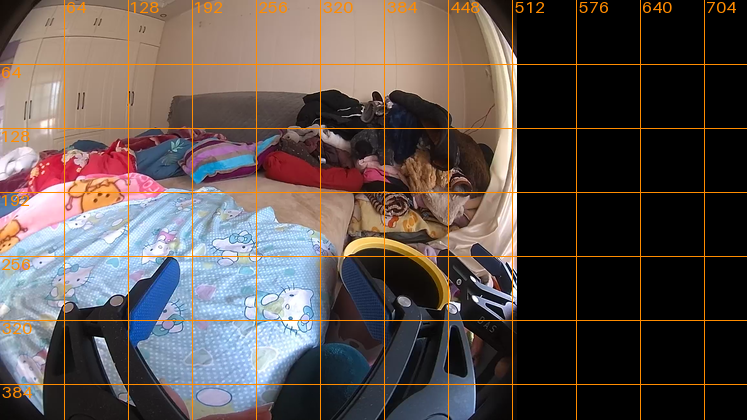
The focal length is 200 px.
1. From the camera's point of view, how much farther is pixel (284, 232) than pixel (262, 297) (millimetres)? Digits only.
171
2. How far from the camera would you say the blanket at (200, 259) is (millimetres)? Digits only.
361
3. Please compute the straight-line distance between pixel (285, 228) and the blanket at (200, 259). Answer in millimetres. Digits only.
207
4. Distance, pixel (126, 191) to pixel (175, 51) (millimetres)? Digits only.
2720
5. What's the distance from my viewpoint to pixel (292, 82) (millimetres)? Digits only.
1601
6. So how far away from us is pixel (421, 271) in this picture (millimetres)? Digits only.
341
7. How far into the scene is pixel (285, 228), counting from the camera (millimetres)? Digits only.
461
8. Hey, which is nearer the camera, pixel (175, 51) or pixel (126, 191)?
pixel (126, 191)
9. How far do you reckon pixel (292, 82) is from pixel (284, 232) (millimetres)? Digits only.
1700
